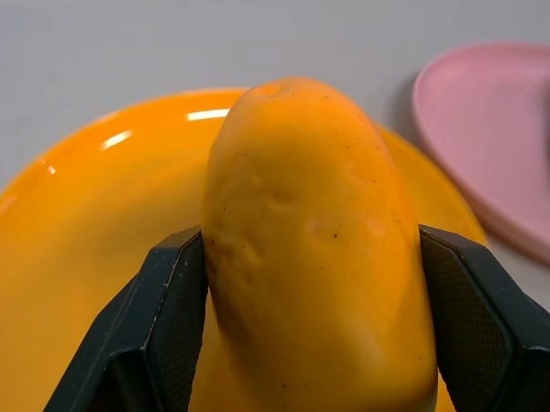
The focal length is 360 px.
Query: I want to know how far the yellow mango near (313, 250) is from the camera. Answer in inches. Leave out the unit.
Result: 3
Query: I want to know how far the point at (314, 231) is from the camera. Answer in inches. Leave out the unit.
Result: 3
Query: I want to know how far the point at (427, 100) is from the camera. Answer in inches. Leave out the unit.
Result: 9
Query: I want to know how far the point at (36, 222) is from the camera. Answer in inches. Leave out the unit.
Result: 6
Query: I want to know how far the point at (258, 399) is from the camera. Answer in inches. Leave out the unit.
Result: 3
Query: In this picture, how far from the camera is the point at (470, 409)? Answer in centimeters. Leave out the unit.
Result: 7
